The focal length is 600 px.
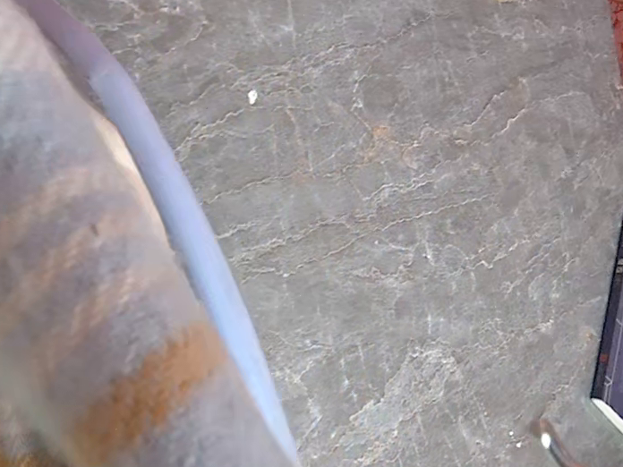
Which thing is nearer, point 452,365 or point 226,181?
point 226,181

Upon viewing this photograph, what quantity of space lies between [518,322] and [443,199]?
0.11 meters

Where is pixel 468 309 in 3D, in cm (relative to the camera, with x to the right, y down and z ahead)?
(10.3, 4.8, 42.0)

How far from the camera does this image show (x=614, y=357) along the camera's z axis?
1.698 ft

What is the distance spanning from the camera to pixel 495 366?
0.43 metres

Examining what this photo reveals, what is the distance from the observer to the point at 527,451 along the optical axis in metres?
0.44

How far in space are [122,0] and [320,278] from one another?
0.556 feet

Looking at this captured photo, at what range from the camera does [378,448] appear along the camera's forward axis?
34.9cm

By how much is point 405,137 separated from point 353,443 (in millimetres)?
182

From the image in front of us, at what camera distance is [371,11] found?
0.40 metres

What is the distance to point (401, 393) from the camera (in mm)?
367

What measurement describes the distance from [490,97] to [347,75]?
147 mm

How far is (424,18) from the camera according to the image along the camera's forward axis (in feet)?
1.42

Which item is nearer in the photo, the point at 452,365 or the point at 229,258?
the point at 229,258

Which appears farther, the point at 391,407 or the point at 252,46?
the point at 391,407

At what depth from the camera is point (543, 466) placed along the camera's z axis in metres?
0.45

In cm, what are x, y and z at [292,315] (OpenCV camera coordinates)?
(-1.2, 4.1, 32.2)
